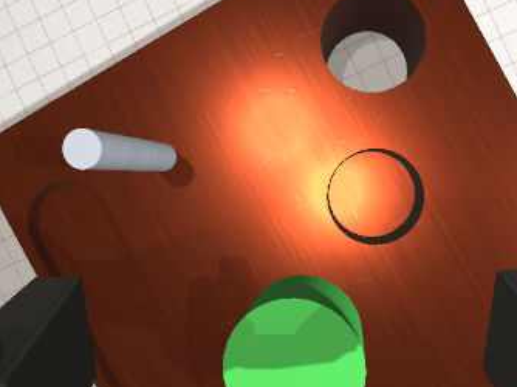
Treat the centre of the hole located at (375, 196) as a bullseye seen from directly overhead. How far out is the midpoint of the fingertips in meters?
0.030

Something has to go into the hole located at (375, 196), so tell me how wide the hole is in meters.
0.034

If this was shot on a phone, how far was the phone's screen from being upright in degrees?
80

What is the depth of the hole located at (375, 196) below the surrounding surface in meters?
0.026

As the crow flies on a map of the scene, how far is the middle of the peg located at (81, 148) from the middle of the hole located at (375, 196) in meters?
0.079

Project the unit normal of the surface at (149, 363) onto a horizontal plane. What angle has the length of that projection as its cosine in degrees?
90

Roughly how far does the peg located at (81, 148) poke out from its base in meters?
0.059

